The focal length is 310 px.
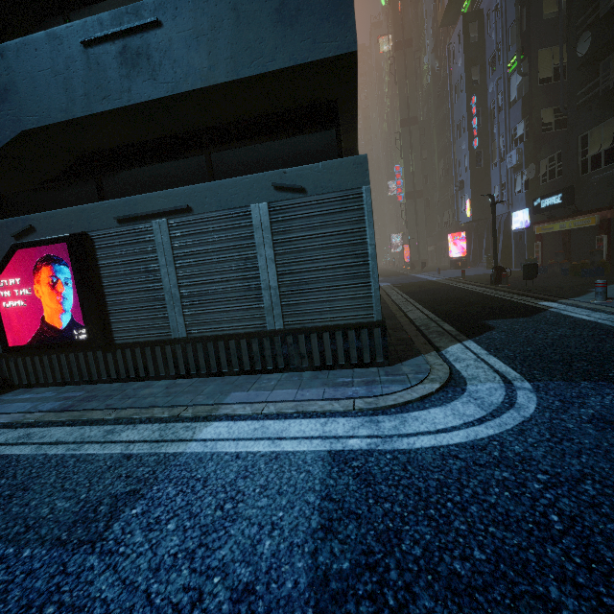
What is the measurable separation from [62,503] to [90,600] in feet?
4.30

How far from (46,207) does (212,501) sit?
27.5 ft

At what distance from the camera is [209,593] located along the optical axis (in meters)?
1.88

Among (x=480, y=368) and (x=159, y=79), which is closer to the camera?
(x=480, y=368)

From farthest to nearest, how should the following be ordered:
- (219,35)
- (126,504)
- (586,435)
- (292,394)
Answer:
(219,35)
(292,394)
(586,435)
(126,504)

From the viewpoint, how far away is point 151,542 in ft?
7.55

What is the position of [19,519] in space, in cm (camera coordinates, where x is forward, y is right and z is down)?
(271, -254, 188)

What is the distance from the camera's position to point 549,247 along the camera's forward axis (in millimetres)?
17516

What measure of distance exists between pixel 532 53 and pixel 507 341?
2100 cm

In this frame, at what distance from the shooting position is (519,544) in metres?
1.95

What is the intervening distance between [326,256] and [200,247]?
7.47 feet

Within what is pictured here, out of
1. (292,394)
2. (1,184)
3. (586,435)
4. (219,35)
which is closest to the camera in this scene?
(586,435)

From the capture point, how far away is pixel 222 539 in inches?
88.7

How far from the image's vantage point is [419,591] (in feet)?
5.73

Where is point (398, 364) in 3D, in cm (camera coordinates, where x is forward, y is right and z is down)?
(532, 159, 99)

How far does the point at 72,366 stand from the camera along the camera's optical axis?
20.7 feet

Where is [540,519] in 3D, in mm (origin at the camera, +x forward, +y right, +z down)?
(2104, 1601, 1456)

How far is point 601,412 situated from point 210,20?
7.60 metres

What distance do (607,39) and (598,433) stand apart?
1807cm

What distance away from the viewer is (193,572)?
2025 mm

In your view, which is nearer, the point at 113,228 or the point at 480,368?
the point at 480,368

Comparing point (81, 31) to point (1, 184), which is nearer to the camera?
point (81, 31)

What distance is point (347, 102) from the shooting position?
616 centimetres
